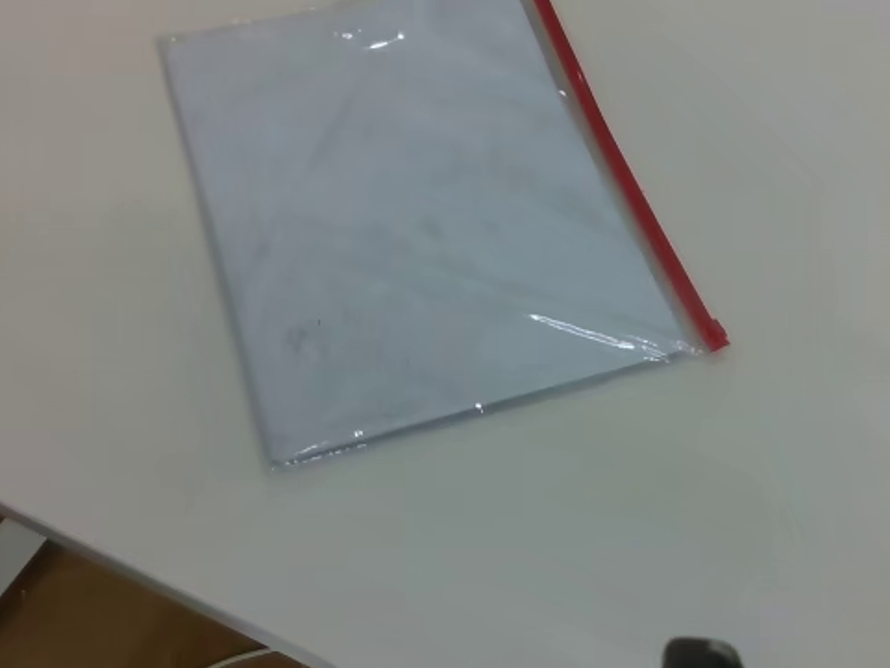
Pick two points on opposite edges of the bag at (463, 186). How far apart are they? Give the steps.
Physical span ≈ 23.0 cm
Edge pixels: (213, 255), (614, 146)
Span in the image = sqrt((614 - 213)^2 + (255 - 146)^2) = 416 px
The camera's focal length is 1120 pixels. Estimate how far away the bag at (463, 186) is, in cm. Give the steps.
Distance from the camera = focal length * physical span / span in the image = 1120 * 23.0 / 416 = 61.9 cm
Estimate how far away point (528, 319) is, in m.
0.575
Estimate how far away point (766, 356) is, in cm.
56.8
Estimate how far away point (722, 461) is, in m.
0.534
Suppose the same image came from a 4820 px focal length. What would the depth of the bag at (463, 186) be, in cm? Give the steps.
Distance from the camera = focal length * physical span / span in the image = 4820 * 23.0 / 416 = 266.5 cm
